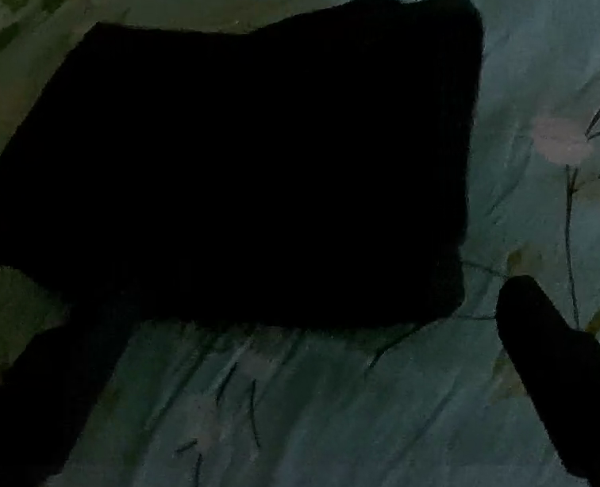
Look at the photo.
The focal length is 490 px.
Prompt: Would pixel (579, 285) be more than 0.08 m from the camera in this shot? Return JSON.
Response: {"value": true}

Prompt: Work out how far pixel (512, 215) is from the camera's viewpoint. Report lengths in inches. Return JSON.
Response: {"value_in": 7.5}

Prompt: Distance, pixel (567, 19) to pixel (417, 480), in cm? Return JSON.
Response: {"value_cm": 24.1}

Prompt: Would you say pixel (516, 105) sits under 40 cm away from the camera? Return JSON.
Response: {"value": true}

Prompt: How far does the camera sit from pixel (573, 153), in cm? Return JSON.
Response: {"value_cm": 19.5}

